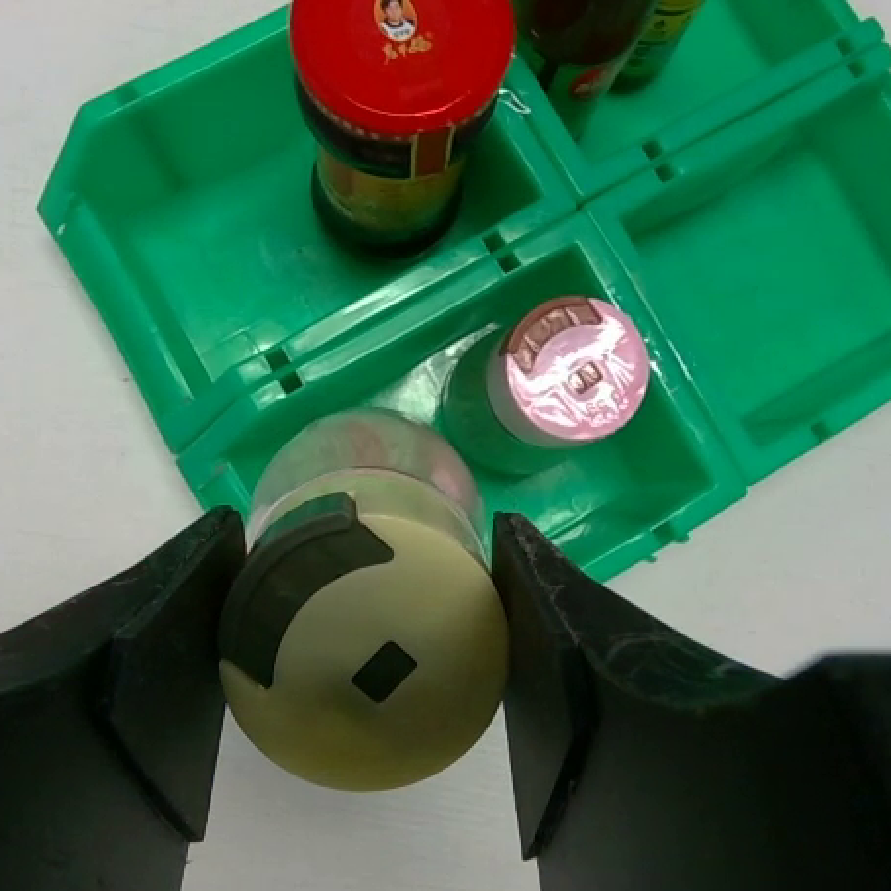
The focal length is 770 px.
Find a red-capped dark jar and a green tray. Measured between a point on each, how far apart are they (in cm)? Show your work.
Red-capped dark jar: at (400, 44), depth ~ 22.0 cm
Green tray: at (760, 204), depth ~ 36.6 cm
Difference in the image plane ~ 17.4 cm
Depth difference = 36.6 - 22.0 = 14.6 cm
Straight-line distance = sqrt(difference in the image plane**2 + depth difference**2) = sqrt(17.4**2 + 14.6**2) = 22.7 cm
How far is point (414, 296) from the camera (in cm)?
27.4
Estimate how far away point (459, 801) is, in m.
0.338
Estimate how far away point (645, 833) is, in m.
0.063
